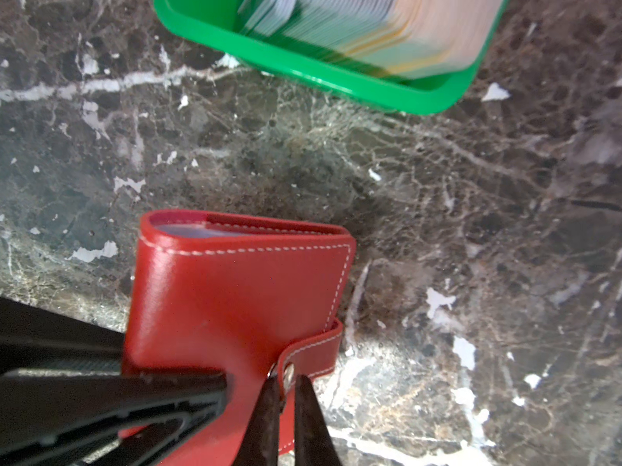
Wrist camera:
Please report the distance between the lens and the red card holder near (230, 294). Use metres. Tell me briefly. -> Maybe 0.073 meters.
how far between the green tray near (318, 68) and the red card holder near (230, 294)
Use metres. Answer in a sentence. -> My estimate is 0.065 meters.
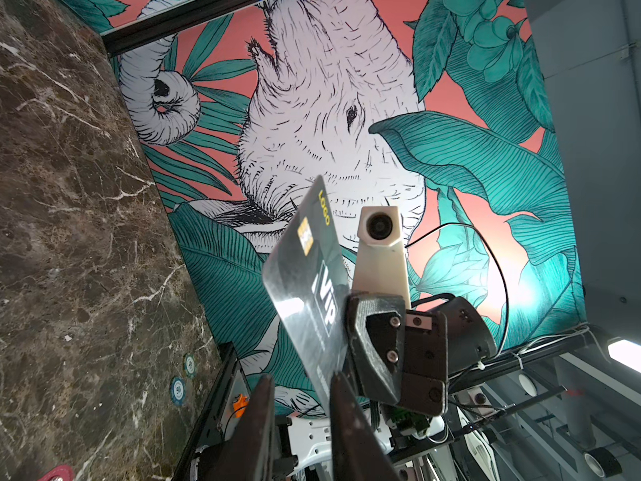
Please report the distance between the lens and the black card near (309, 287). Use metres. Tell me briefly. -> Maybe 0.100 meters.
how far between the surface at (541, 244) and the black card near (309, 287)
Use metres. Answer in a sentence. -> My estimate is 0.845 meters.
